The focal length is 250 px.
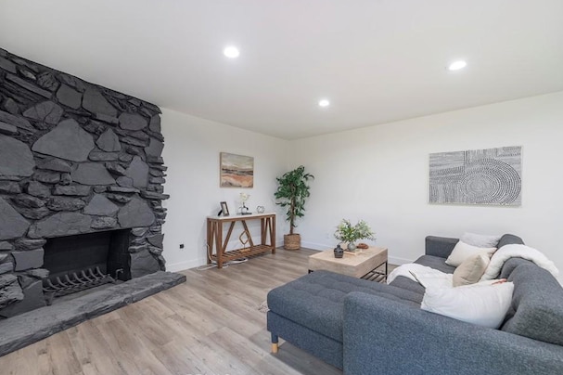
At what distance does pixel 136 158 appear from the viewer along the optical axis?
10.7 ft

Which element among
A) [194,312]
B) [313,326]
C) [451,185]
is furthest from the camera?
[451,185]

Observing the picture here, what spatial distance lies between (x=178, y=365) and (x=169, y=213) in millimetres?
2371

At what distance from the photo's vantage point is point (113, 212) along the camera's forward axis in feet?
9.82

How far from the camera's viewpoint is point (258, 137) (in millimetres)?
5267

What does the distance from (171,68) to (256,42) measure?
39.8 inches

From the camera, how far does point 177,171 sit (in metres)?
3.86

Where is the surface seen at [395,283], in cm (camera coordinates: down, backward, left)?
(90, -233, -106)

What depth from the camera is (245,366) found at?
1755mm

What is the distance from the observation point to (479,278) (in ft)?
6.74

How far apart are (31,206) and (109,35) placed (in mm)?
1781

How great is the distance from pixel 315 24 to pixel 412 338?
208 centimetres

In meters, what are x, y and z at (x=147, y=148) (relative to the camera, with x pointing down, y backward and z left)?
(-0.53, -3.37, 1.85)

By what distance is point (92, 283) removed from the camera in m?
3.00

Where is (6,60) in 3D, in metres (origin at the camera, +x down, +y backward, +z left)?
(-1.15, -2.19, 2.50)

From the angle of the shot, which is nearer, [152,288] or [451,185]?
[152,288]

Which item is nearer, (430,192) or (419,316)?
(419,316)

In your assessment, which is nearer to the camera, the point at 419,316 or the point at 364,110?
the point at 419,316

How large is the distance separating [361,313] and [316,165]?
435 centimetres

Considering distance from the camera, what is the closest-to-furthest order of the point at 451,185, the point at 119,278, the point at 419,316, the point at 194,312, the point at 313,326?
the point at 419,316 < the point at 313,326 < the point at 194,312 < the point at 119,278 < the point at 451,185

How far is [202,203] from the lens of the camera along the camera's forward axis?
4.19 metres

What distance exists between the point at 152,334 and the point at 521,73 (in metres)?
4.44

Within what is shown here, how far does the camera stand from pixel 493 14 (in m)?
1.79
